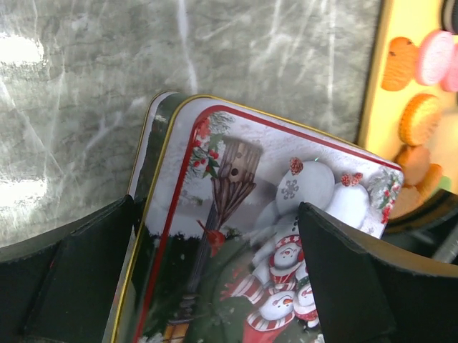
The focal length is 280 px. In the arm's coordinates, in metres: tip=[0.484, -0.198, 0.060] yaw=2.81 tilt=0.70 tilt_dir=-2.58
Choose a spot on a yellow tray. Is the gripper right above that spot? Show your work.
Yellow tray: at (411, 19)
Going straight down, the gripper lands at: (216, 206)
Gap right in the picture ~ 0.187 m
Gap up in the picture ~ 0.109 m
Picture right, in the arm's axes = (cos(yaw), sin(yaw)) = (cos(2.81), sin(2.81)) = (-0.946, 0.326)
Picture up, in the arm's axes = (-sin(yaw), cos(yaw)) = (-0.326, -0.946)
Move = gap right * picture right + gap up * picture up = 0.187 * (-0.946, 0.326) + 0.109 * (-0.326, -0.946) = (-0.212, -0.042) m
Goal = tip + move = (0.484, -0.198) + (-0.212, -0.042) = (0.272, -0.240) m
Distance to move = sqrt((-0.212)**2 + (-0.042)**2) = 0.216 m
Lined up (within 0.02 m)? 0.216 >= 0.02, so no
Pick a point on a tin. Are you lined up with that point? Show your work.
Tin: at (217, 274)
Going straight down, the gripper lands at: (216, 206)
Gap right in the picture ~ -0.010 m
Gap up in the picture ~ -0.026 m
Picture right, in the arm's axes = (cos(yaw), sin(yaw)) = (cos(2.81), sin(2.81)) = (-0.946, 0.326)
Picture up, in the arm's axes = (-sin(yaw), cos(yaw)) = (-0.326, -0.946)
Move = gap right * picture right + gap up * picture up = -0.010 * (-0.946, 0.326) + (-0.026) * (-0.326, -0.946) = (0.018, 0.021) m
Goal = tip + move = (0.484, -0.198) + (0.018, 0.021) = (0.502, -0.177) m
Distance to move = sqrt(0.018**2 + 0.021**2) = 0.028 m
Lined up (within 0.02 m)? 0.028 >= 0.02, so no
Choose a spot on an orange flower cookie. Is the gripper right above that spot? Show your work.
Orange flower cookie: at (422, 114)
Going straight down, the gripper lands at: (216, 206)
Gap right in the picture ~ 0.222 m
Gap up in the picture ~ 0.032 m
Picture right, in the arm's axes = (cos(yaw), sin(yaw)) = (cos(2.81), sin(2.81)) = (-0.946, 0.326)
Picture up, in the arm's axes = (-sin(yaw), cos(yaw)) = (-0.326, -0.946)
Move = gap right * picture right + gap up * picture up = 0.222 * (-0.946, 0.326) + 0.032 * (-0.326, -0.946) = (-0.220, 0.042) m
Goal = tip + move = (0.484, -0.198) + (-0.220, 0.042) = (0.264, -0.156) m
Distance to move = sqrt((-0.220)**2 + 0.042**2) = 0.224 m
Lined up (within 0.02 m)? 0.224 >= 0.02, so no
